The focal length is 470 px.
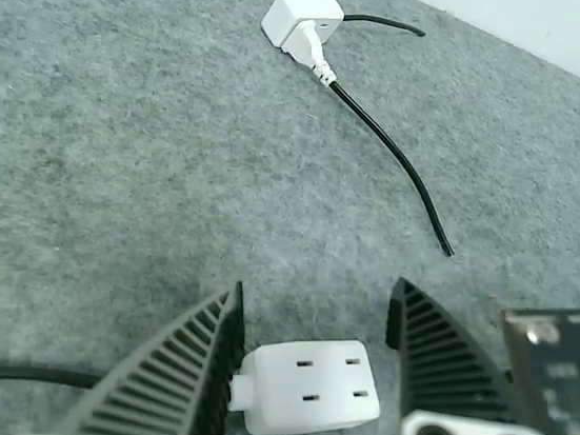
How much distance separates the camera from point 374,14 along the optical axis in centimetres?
40.1

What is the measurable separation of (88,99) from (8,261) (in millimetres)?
84

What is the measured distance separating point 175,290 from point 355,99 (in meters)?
0.194

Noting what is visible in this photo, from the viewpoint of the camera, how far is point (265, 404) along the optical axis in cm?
16.2

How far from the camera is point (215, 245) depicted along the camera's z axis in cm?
20.4

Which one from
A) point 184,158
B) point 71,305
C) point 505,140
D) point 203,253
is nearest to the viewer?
point 71,305

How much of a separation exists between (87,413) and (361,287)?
0.169 meters

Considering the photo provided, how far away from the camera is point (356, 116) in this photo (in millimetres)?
310

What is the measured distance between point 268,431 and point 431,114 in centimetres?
27.6

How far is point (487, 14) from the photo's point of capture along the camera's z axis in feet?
1.662

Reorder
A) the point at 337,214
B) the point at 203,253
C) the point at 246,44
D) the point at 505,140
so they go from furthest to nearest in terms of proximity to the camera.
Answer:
1. the point at 505,140
2. the point at 246,44
3. the point at 337,214
4. the point at 203,253

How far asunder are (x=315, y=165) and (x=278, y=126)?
1.19 inches

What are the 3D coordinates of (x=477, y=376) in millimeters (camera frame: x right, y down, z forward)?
(36, 31, 91)

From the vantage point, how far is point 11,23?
211mm

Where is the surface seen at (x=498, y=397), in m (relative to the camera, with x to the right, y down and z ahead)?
(0.038, 0.032, 0.086)

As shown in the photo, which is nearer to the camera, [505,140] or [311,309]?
[311,309]

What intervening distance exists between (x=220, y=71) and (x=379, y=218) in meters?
0.122

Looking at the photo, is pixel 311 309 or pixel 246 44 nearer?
pixel 311 309

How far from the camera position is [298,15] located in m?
0.282

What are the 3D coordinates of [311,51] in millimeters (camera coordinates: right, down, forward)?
(13, -101, 289)

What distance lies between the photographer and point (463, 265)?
0.936 feet

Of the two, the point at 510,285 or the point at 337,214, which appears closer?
the point at 337,214

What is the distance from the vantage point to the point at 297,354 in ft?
0.576
